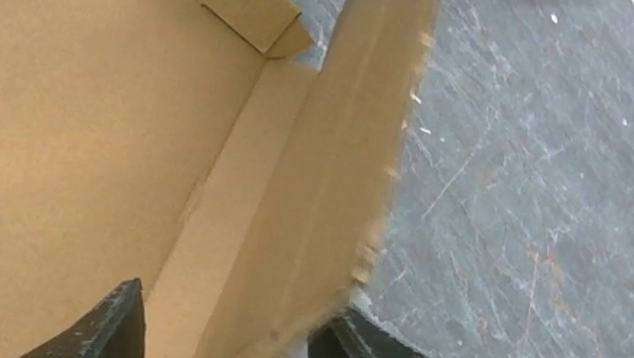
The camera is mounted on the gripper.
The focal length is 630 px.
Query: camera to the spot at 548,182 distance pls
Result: 0.430 meters
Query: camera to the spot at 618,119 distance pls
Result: 0.520 meters
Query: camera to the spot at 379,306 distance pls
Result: 0.304 meters
